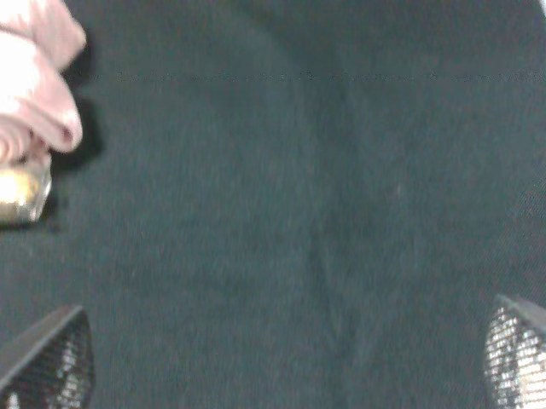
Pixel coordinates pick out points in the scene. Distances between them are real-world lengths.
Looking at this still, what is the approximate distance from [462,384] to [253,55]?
0.34 metres

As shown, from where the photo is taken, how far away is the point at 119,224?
0.41 metres

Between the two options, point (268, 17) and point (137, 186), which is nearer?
point (137, 186)

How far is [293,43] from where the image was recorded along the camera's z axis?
1.705 feet

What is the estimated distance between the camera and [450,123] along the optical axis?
48.1 cm

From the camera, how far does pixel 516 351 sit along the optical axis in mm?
102

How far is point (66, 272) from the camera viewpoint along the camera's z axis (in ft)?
1.25

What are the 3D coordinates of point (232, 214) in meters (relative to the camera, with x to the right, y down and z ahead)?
(-0.034, 0.007, 0.416)

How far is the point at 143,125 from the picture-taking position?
0.46 meters

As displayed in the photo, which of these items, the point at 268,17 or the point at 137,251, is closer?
the point at 137,251

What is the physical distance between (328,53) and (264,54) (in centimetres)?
6.4

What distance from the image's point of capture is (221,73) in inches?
19.40

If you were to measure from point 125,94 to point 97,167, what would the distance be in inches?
3.22

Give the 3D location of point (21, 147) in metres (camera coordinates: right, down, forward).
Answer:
(-0.193, -0.044, 0.401)

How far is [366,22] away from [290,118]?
0.15 m

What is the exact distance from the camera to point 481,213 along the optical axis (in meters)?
0.43

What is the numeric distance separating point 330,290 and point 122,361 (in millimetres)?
154

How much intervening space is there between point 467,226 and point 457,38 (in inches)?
8.75

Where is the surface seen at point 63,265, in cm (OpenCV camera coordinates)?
(-15.5, 4.4, 38.4)

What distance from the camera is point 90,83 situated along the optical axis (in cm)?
47.5

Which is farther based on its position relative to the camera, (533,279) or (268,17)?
(268,17)
